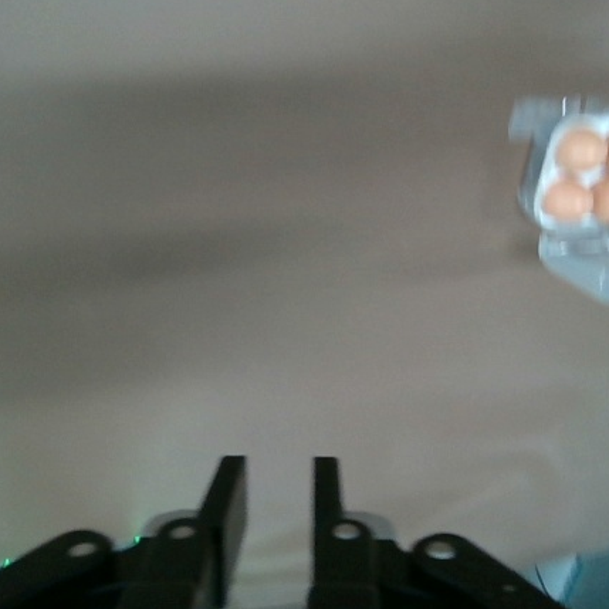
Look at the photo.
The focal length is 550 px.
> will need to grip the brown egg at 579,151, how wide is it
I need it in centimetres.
4.4 cm
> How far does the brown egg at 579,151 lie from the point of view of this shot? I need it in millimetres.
470 mm
